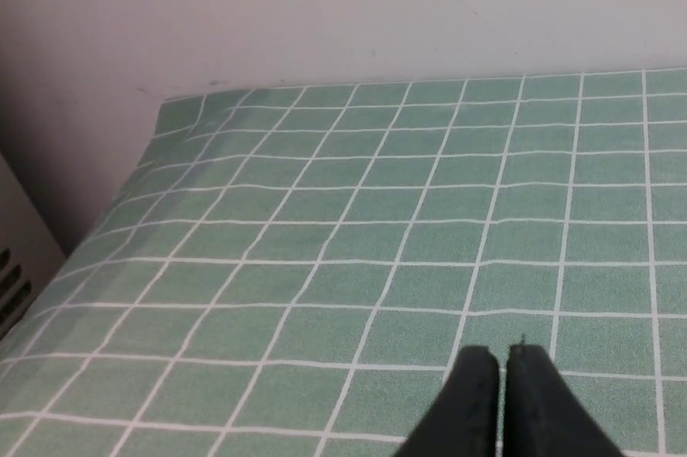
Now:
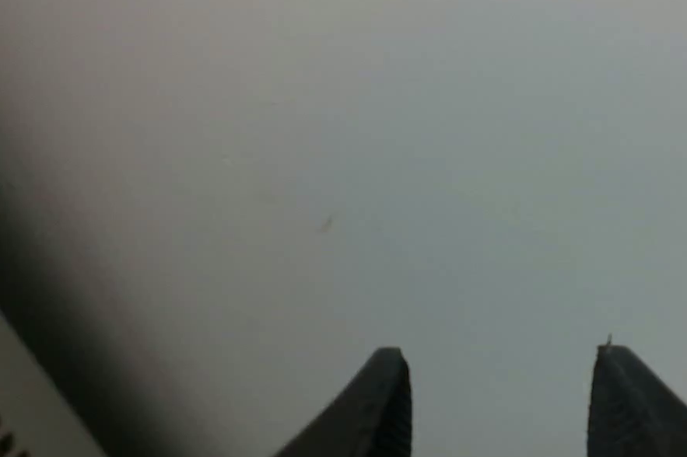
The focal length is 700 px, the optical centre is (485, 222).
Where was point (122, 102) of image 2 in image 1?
out of view
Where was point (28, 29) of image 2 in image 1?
out of view
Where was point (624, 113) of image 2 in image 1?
out of view
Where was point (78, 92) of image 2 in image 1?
out of view
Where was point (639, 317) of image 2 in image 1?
out of view
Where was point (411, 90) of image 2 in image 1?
out of view
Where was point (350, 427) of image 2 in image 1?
on the gripper
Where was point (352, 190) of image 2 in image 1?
out of view
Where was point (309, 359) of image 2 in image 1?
out of view
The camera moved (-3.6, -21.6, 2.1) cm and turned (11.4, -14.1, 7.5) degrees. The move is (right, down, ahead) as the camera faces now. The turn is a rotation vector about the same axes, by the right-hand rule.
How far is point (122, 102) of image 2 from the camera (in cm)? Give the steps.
Same point in image 1: out of view, so can't triangulate
Estimated depth: about 49.5 cm
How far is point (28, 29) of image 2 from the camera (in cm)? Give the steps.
Same point in image 1: out of view, so can't triangulate
Estimated depth: about 48.1 cm
